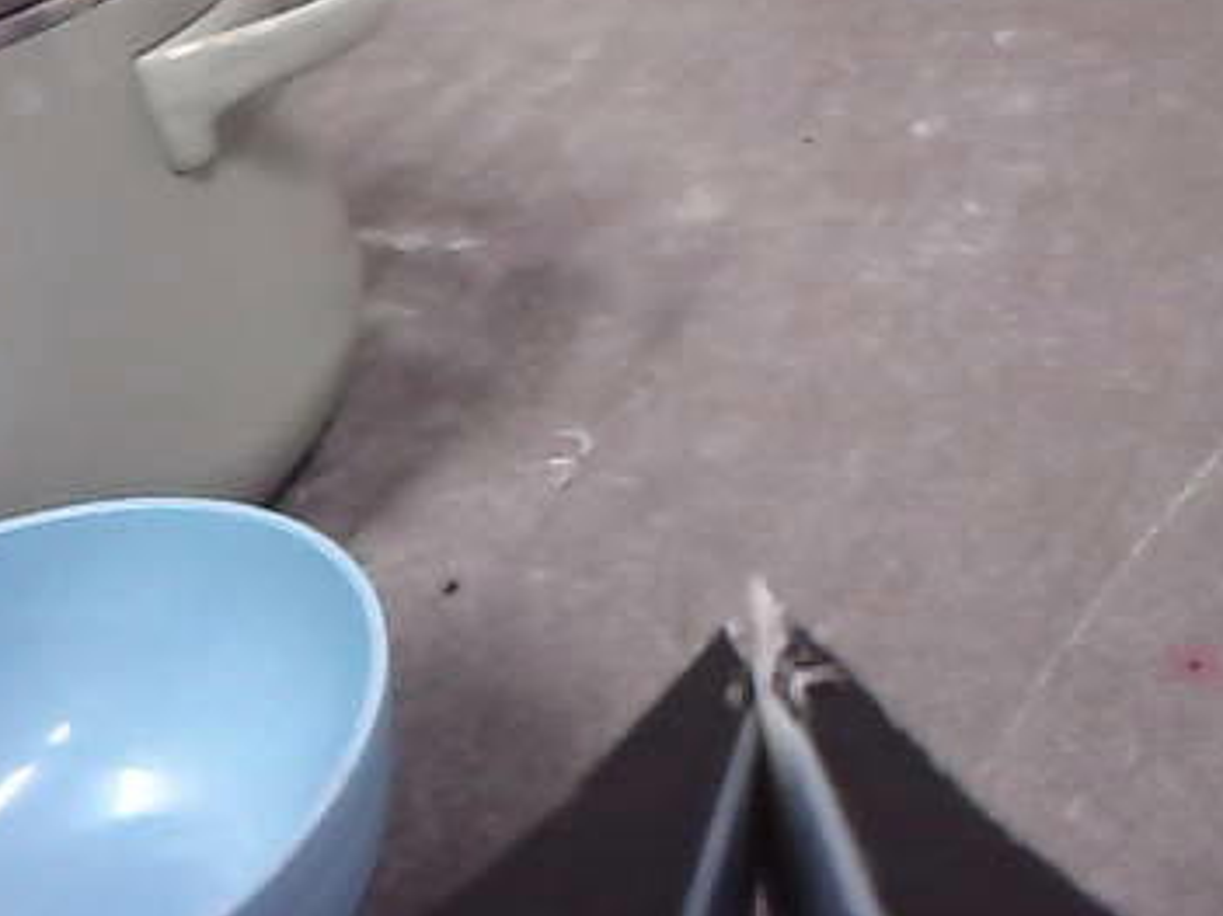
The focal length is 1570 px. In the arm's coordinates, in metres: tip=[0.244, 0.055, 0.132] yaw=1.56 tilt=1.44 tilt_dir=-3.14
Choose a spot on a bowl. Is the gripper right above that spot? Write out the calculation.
Bowl: at (12, 764)
Spot straight below the gripper: below the picture
Gap right in the picture ≈ -0.143 m
Gap up in the picture ≈ 0.109 m
Picture right, in the arm's axes = (cos(yaw), sin(yaw)) = (cos(1.56), sin(1.56)) = (0.011, 1.000)
Picture up, in the arm's axes = (-sin(yaw), cos(yaw)) = (-1.000, 0.011)
Move = gap right * picture right + gap up * picture up = -0.143 * (0.011, 1.000) + 0.109 * (-1.000, 0.011) = (-0.111, -0.142) m
Goal = tip + move = (0.244, 0.055) + (-0.111, -0.142) = (0.133, -0.087) m
Length of the move = sqrt((-0.111)^2 + (-0.142)^2) = 0.180 m
Lined up (within 0.02 m)? 0.180 >= 0.02, so no
